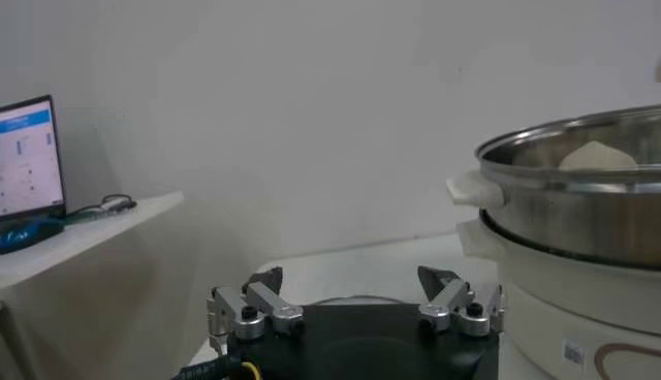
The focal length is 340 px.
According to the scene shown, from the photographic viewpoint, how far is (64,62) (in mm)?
750

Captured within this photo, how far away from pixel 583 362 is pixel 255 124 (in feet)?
2.11

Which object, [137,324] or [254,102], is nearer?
[254,102]

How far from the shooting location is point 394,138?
2.247 feet

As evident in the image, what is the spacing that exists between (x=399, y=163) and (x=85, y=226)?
564 mm

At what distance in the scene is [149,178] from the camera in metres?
0.79

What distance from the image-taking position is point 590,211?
24.3 cm

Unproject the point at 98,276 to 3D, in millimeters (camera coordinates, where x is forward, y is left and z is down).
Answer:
(879, 615, 217)

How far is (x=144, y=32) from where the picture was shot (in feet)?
2.32

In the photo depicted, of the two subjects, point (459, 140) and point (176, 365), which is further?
point (176, 365)

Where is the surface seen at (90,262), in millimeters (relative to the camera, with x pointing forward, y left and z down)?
(872, 632, 180)

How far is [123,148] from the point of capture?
2.552ft

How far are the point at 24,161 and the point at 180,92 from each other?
1.188 ft

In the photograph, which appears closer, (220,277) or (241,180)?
(241,180)

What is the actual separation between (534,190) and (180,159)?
2.329 ft

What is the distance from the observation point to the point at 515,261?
32.2cm

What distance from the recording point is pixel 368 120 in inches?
26.91
